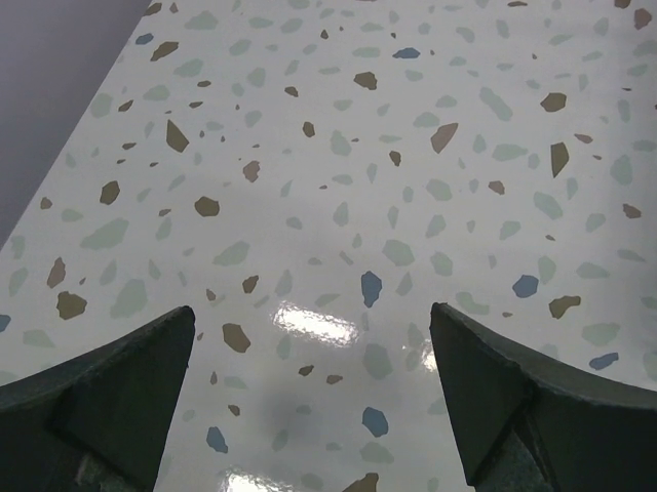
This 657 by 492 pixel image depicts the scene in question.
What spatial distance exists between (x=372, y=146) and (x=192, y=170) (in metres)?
0.13

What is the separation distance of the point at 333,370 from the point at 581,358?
13.4 cm

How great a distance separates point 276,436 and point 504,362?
0.16m

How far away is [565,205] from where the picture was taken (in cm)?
24.4

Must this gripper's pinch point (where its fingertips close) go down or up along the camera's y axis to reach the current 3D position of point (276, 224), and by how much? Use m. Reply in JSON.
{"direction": "up", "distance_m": 0.040}

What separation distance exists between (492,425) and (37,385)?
0.336 ft

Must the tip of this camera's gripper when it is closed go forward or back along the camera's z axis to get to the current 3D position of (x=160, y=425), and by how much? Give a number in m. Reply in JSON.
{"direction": "back", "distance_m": 0.028}

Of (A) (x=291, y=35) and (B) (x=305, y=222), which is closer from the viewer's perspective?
(B) (x=305, y=222)

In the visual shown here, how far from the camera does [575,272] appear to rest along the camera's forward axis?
228 millimetres

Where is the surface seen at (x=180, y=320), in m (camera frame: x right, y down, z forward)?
(-0.053, 0.025, 0.138)

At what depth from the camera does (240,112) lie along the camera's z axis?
0.972 feet

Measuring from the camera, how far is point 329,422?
213 mm

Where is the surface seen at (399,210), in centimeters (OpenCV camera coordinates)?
(4.1, -2.4, 25.4)

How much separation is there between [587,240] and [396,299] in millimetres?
119

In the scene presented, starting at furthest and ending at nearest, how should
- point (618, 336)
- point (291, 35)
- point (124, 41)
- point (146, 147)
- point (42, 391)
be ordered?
1. point (124, 41)
2. point (291, 35)
3. point (146, 147)
4. point (618, 336)
5. point (42, 391)

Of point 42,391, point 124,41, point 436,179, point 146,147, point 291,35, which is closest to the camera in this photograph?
point 42,391

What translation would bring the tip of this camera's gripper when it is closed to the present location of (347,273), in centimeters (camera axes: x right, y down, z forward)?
(1.6, -1.0, 9.4)

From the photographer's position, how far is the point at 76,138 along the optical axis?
0.30 meters

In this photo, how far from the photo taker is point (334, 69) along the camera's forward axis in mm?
302

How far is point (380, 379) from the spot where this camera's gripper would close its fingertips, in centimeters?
9.1

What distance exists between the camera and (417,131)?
27.4 centimetres

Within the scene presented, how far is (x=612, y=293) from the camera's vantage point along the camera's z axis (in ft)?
0.73

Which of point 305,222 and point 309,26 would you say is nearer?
point 305,222

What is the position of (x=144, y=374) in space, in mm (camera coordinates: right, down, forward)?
(-53, 35, 110)

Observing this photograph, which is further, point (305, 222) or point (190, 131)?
point (190, 131)

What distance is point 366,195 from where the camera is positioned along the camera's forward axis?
0.26 m

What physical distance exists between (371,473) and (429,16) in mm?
321
